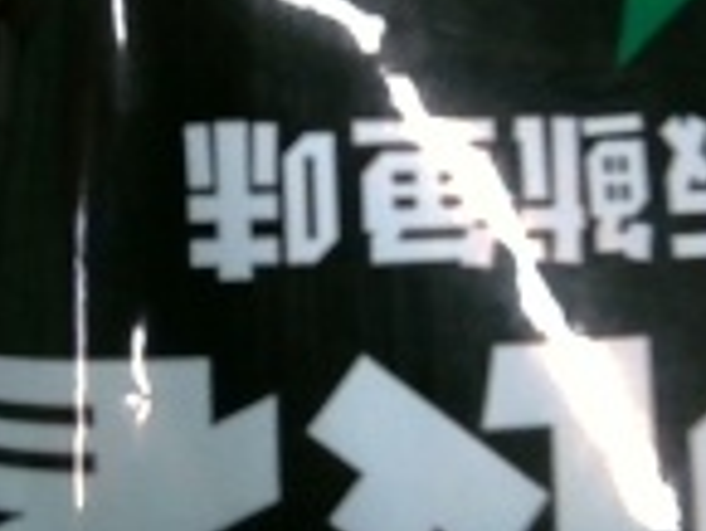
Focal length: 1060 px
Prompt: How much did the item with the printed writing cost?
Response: The photo can't tell me that.

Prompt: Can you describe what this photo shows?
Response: It is a blurry close-up of a shiny black surface, likely some kind of packaging, printed with pale, blocky characters. Bright streaks of reflected light run across it, and a bit of green shows at the top right.

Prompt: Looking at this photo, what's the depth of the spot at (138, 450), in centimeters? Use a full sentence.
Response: Looking through the camera, the spot at (138, 450) is about 5.9 cm away.

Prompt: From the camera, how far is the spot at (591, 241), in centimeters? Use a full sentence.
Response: The depth at the spot at (591, 241) is 6.2 cm.

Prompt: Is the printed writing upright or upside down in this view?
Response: Upside down.

